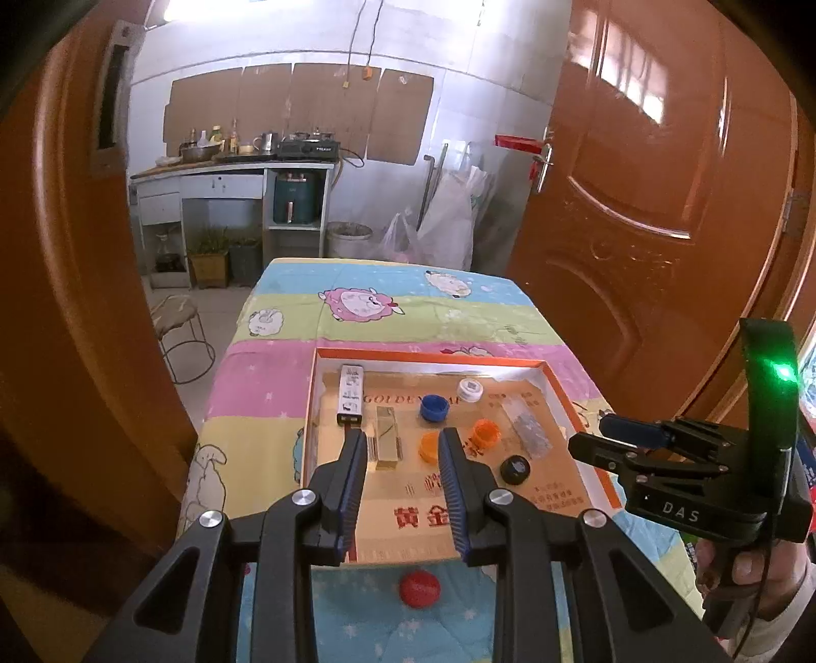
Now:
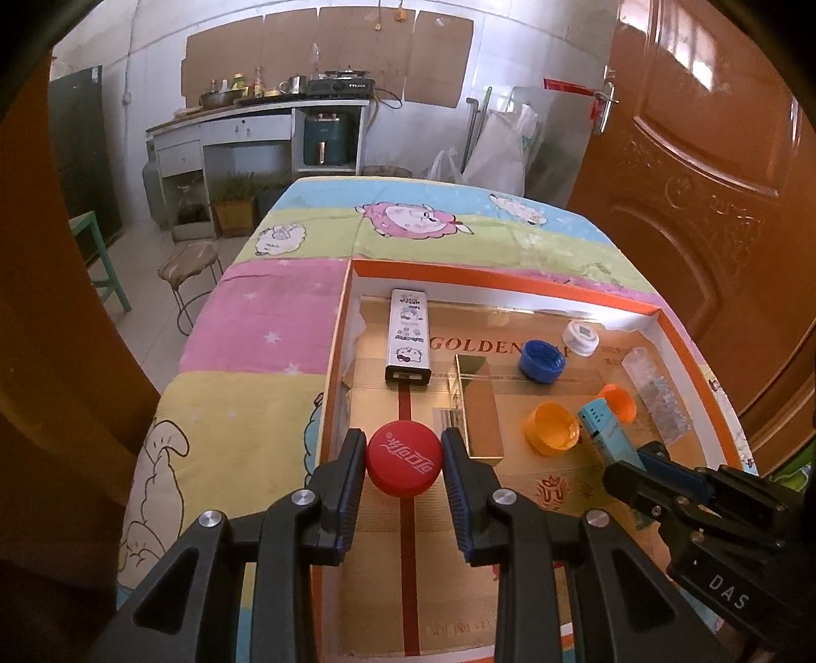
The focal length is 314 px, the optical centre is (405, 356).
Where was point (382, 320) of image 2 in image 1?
[336, 384]
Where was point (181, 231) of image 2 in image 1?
[159, 279]
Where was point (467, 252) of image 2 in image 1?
[397, 330]
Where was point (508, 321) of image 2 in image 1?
[418, 382]
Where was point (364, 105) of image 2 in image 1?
[329, 168]
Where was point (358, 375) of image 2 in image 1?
[322, 418]
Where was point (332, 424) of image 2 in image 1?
[309, 447]
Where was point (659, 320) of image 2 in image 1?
[544, 370]
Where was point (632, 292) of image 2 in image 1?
[535, 347]
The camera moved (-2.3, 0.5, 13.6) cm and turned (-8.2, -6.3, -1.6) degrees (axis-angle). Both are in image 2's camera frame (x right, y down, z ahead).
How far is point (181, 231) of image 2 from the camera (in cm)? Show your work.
Match in image 1: (159, 279)
Lens distortion: too large to triangulate
Depth ≈ 141.8 cm
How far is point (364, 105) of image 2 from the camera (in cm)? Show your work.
Match in image 1: (329, 168)
Lens distortion: too large to triangulate
Depth ≈ 105.0 cm
